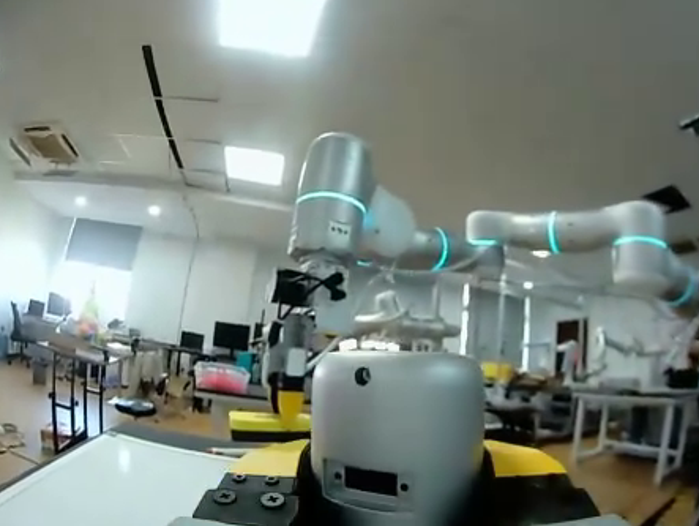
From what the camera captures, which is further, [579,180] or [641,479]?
[579,180]

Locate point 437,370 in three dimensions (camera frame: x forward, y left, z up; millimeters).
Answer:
(73, -20, -25)

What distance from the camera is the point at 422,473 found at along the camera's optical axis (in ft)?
0.213

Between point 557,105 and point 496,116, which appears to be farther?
point 496,116

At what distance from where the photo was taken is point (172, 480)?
0.322 metres

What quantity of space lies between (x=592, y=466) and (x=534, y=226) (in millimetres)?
3041

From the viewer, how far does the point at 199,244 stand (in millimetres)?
4812

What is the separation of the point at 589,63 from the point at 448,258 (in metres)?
1.782

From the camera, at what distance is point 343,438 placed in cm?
7.4

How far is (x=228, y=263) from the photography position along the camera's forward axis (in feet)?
16.043

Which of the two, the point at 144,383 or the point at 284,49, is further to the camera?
the point at 144,383

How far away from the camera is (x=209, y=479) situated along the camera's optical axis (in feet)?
1.171

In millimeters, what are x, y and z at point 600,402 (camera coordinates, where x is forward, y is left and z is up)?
(2382, -2428, -1326)

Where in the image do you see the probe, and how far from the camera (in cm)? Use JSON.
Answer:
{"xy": [398, 447], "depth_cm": 6.8}

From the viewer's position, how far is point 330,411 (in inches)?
3.07

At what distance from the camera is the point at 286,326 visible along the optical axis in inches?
15.18

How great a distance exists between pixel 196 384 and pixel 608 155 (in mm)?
3132

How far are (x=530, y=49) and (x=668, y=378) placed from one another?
331.1 centimetres
